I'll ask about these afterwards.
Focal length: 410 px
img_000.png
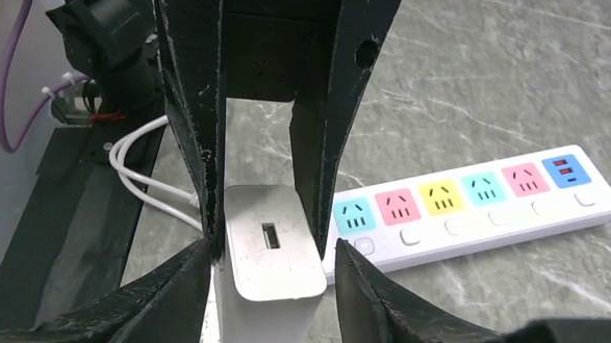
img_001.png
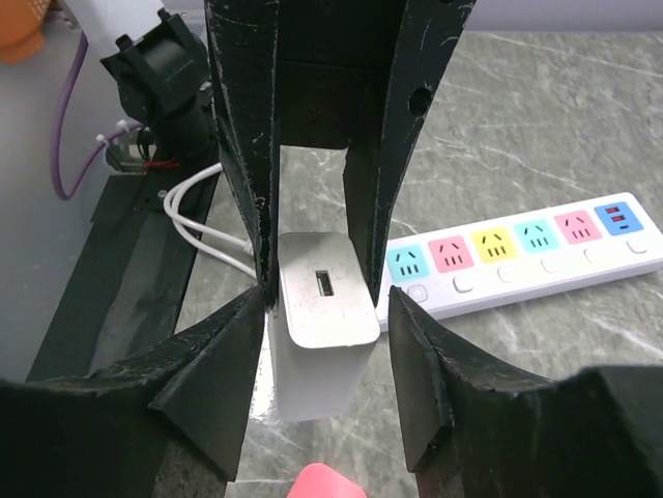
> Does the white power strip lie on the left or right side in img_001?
right
